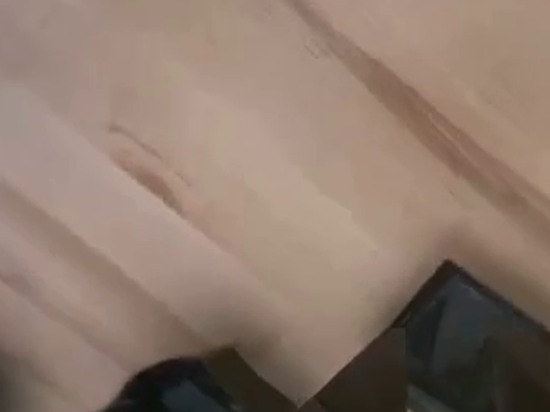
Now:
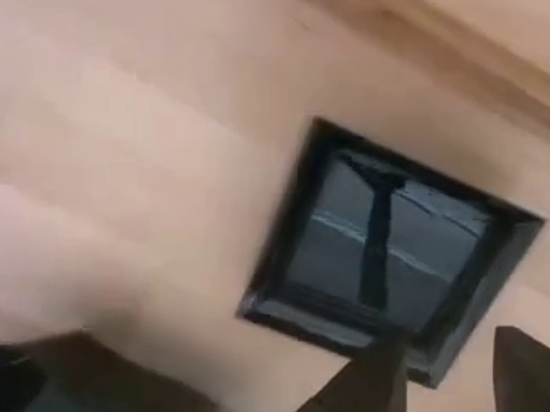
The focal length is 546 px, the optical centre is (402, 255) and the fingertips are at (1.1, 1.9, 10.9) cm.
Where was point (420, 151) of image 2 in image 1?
[513, 293]
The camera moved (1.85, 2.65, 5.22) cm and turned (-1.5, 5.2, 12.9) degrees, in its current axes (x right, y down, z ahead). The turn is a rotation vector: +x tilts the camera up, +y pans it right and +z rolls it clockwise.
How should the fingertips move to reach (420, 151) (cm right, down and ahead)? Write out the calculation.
Same point in image 1: (513, 293)
Lens distortion: small
Corrected for the turn = (513, 293) rotated by (1.5, -5.2, -12.9) degrees = (466, 258)
Parallax in y = 258 − 151 = 107 px
Pixels from centre = 258 − 255 = 3 px
Depth = (focal length × move down − pixels from centre × move ahead) ÷ parallax = (546 × 2.65 − 3 × 5.22) ÷ 107 = (1446.9 − 15.66) ÷ 107 = 1431.24 ÷ 107 = 13.4 cm
Right of the camera = (x − centre x) × depth ÷ focal length = (420 − 402) × 13.4 ÷ 546 = 0.4 cm
Down from the camera = (y − centre y) × depth ÷ focal length = (151 − 255) × 13.4 ÷ 546 = -2.6 cm
Offset = (right, down, depth) − fingertips = (0.4, -2.6, 13.4) − (1.1, 1.9, 10.9) = (-0.7, -4.5, 2.5) cm
Between the fingers? no
